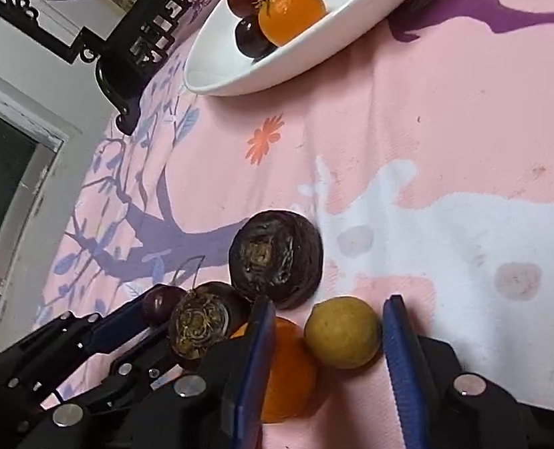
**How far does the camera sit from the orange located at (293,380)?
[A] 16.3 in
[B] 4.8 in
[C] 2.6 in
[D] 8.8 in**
[B]

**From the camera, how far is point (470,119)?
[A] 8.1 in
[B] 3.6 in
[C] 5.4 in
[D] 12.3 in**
[C]

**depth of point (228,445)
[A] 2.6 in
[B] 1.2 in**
[A]

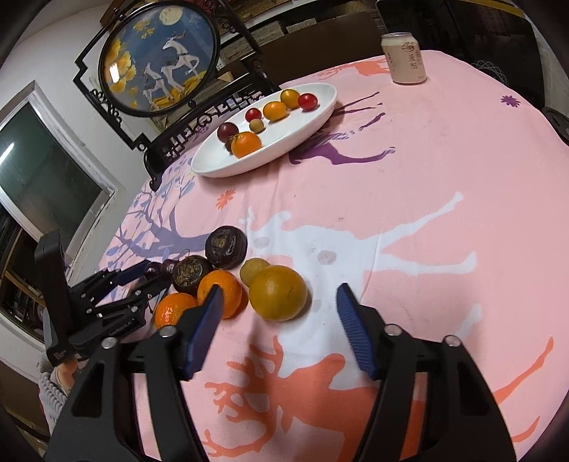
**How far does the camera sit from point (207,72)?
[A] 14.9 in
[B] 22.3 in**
[A]

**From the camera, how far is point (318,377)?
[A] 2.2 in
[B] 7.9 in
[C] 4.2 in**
[C]

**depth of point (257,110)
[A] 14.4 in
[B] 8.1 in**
[A]

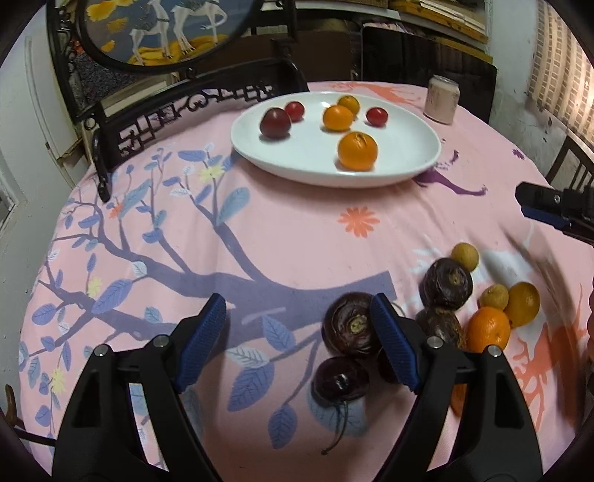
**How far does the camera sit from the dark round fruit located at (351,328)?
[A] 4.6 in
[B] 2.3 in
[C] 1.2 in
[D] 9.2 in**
[A]

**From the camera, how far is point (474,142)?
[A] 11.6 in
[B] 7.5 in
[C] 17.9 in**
[A]

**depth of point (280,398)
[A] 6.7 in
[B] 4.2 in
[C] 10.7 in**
[B]

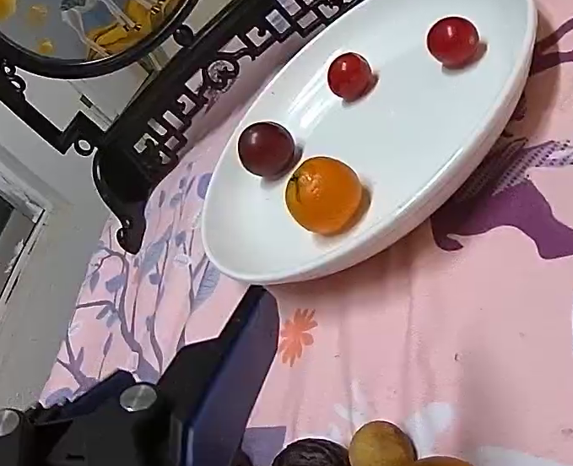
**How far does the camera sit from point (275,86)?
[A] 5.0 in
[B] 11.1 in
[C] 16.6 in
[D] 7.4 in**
[C]

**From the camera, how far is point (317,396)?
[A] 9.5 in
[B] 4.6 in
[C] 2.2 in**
[A]

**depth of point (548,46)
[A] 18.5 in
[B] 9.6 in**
[B]

